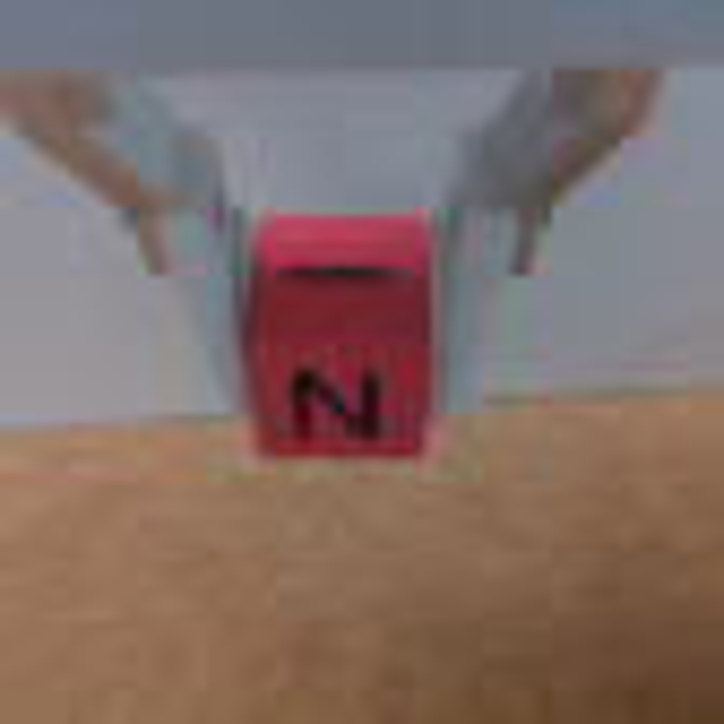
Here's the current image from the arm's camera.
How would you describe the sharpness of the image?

The image is blurry and appears to be of low resolution.

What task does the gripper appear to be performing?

Holding a lettered block

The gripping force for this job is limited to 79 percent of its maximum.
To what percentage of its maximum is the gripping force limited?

79 percent

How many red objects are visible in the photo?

There is one red object visible.

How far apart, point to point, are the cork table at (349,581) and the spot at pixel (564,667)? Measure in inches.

3.5 inches

